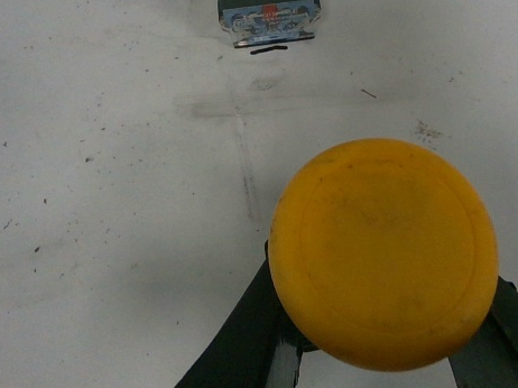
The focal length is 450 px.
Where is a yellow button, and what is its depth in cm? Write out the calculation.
Pixel: (384, 250)
Edges: (382, 139), (382, 369)
Apparent span = 369 - 139 = 230 px
True span ≈ 3.5 cm
Distance = focal length * true span / apparent span = 450 * 3.5 / 230 = 6.8 cm
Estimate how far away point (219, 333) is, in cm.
6.7
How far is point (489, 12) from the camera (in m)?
0.18
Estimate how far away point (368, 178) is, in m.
0.07
